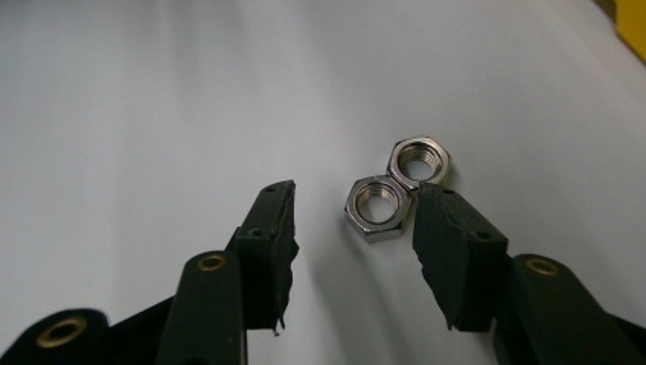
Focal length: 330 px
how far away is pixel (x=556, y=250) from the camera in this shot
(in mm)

111 mm

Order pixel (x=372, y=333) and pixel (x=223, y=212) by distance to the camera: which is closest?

pixel (x=372, y=333)

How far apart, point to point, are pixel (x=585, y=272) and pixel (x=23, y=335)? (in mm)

144 mm

